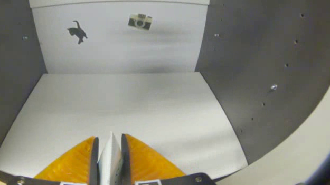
Range to the surface at (130, 22)?
(a) 18.5 cm
(b) 28.5 cm
(b) 28.5 cm
The surface at (117, 25) — depth?
(a) 16.3 cm
(b) 9.3 cm
(c) 49.7 cm
(d) 28.5 cm
(d) 28.5 cm
I need to know which of the surface at (3, 30) and the surface at (92, 101) is farther from the camera.
(a) the surface at (3, 30)
(b) the surface at (92, 101)
(b) the surface at (92, 101)
Checking: how far is the open cabinet seen at (116, 110) from my camera right now?
(a) 14.0 cm
(b) 25.3 cm
(b) 25.3 cm
What's the distance from my viewpoint to the surface at (106, 111)?
(a) 24.7 cm
(b) 16.6 cm
(c) 11.1 cm
(d) 7.5 cm
(a) 24.7 cm
Find the depth of the surface at (164, 9).
(a) 42.3 cm
(b) 63.2 cm
(c) 28.2 cm
(c) 28.2 cm
